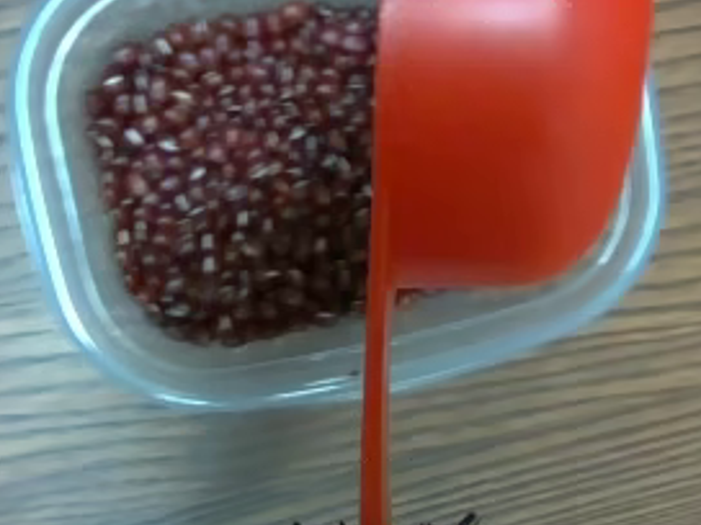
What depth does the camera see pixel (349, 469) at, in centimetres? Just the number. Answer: 28.4
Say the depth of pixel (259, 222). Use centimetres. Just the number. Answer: 23.0
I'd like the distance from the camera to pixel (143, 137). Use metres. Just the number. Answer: 0.222
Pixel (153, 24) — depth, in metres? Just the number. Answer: 0.217
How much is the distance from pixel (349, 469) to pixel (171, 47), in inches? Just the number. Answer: 5.8
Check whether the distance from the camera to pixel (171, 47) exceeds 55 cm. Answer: No.
